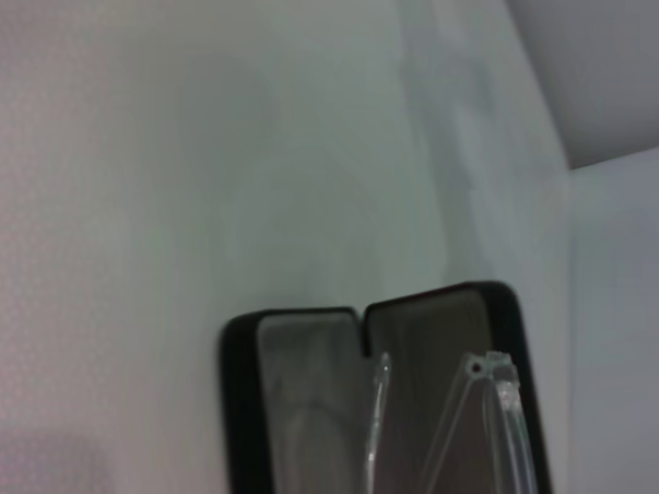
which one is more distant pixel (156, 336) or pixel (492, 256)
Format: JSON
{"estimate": "pixel (492, 256)"}

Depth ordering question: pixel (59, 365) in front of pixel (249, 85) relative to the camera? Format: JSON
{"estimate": true}

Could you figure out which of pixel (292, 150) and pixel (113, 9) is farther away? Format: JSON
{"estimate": "pixel (292, 150)"}

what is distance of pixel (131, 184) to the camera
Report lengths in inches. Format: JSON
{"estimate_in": 7.0}

